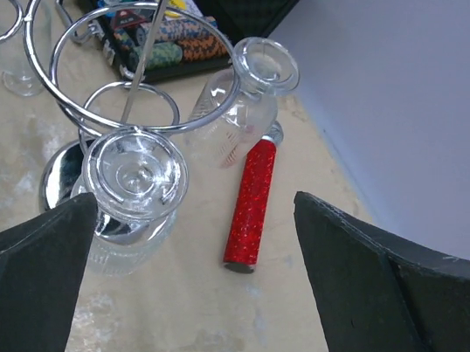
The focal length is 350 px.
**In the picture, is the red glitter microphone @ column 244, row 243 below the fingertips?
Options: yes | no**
yes

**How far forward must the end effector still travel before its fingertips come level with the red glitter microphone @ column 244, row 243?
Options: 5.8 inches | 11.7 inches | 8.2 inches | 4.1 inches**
4.1 inches

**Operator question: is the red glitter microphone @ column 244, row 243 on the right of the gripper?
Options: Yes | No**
Yes

